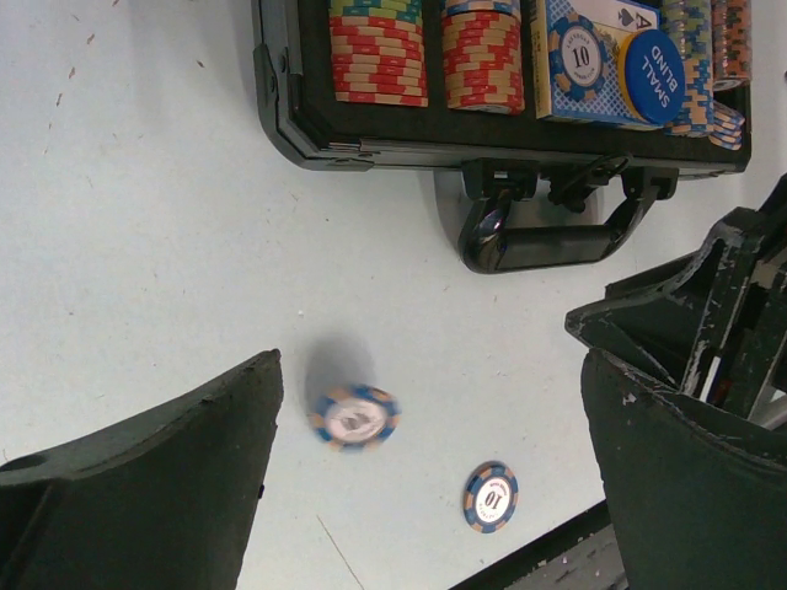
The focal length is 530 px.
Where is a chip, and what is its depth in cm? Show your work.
Location: (491, 491)
Edges: (478, 531), (501, 463)
Size in the image = sqrt((501 - 478)^2 + (531 - 463)^2) = 72 px
Real size: about 4.1 cm
Depth = focal length * real size / size in the image = 530 * 4.1 / 72 = 30.2 cm
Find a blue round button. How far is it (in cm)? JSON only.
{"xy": [651, 58], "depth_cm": 27.7}
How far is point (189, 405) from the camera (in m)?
0.101
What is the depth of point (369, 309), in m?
0.267
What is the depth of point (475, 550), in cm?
31.1
